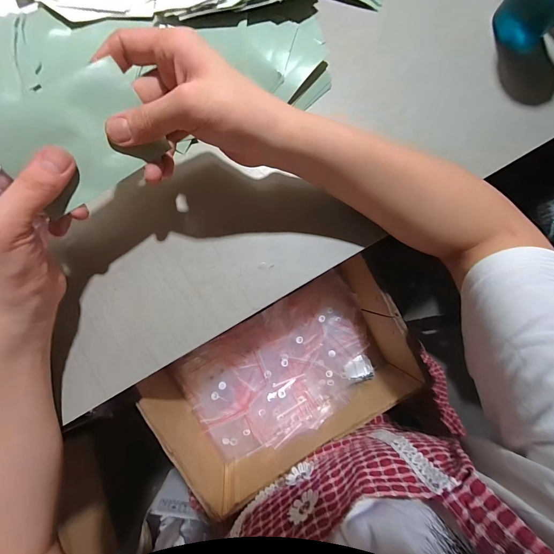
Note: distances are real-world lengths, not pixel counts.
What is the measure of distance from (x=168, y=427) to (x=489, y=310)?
346mm

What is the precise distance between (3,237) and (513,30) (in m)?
0.53

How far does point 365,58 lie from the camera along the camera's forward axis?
1.098ft

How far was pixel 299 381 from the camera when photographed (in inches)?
16.85

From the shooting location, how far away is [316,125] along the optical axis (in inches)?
8.75

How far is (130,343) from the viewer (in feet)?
0.93

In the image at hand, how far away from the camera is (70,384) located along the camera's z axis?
276mm

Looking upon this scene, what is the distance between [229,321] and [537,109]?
41.8 centimetres

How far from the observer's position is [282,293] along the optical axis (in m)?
0.30

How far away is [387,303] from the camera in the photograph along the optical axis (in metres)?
0.36

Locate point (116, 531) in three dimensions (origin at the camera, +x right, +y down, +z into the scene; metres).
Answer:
(-0.428, 0.678, 0.800)

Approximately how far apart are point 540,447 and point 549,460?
0.034 ft

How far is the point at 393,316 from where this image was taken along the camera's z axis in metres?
0.36

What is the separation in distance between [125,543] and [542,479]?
1.05 meters

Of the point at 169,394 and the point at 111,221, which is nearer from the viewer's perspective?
the point at 111,221

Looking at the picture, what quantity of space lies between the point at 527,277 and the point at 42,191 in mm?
344

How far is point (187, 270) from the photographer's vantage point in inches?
11.55

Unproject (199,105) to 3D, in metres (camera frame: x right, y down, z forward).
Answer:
(-0.049, -0.110, 0.191)

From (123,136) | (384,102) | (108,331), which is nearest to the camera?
(123,136)

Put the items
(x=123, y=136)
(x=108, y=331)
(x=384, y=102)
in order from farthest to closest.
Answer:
(x=384, y=102)
(x=108, y=331)
(x=123, y=136)

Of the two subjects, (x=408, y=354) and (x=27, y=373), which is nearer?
(x=27, y=373)

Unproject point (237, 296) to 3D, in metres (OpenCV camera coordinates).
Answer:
(-0.039, 0.019, 0.296)

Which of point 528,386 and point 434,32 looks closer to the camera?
point 528,386
